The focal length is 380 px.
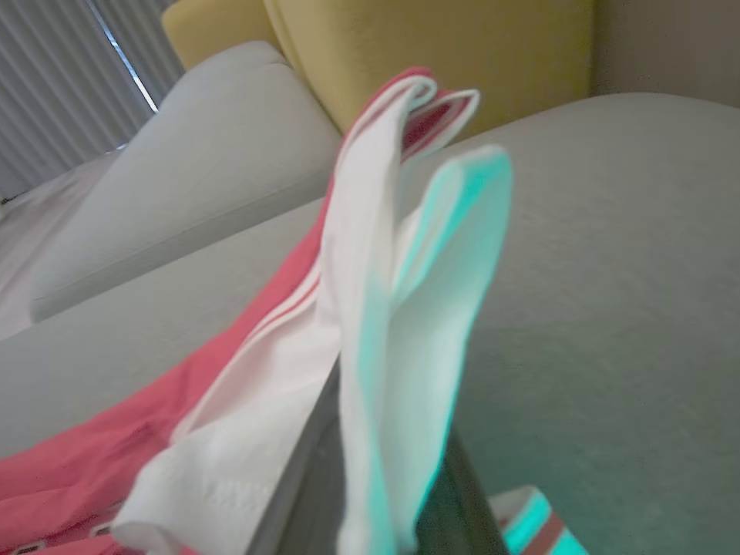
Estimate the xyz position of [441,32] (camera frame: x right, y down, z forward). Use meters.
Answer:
(0.077, -0.263, 0.425)

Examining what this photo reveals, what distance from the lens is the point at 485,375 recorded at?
17.1 cm

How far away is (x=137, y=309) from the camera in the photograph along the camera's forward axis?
31.7cm

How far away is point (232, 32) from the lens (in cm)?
233.3

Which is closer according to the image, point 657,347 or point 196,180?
point 657,347

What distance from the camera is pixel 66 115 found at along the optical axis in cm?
311.7

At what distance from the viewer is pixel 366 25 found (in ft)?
1.380

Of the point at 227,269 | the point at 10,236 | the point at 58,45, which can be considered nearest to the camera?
the point at 227,269

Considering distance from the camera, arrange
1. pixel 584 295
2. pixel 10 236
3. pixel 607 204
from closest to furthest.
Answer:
1. pixel 584 295
2. pixel 607 204
3. pixel 10 236

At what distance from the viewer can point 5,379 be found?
304 mm

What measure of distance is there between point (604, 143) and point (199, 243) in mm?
494

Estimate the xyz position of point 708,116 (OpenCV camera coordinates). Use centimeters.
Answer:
(25.8, -12.3, 28.5)

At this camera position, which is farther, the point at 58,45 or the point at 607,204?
the point at 58,45

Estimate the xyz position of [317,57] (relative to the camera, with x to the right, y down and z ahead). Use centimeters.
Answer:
(-8.7, -36.8, 66.4)

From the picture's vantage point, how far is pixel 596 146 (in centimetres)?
29.5

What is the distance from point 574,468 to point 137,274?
0.584 metres

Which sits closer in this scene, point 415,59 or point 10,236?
point 415,59

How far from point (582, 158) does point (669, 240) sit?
111mm

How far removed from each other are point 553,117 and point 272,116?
0.551 meters

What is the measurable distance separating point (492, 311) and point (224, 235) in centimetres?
44.8

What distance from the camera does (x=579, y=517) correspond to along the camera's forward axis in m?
0.122

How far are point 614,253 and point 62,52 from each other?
3996 millimetres

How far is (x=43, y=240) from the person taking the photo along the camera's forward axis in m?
2.000
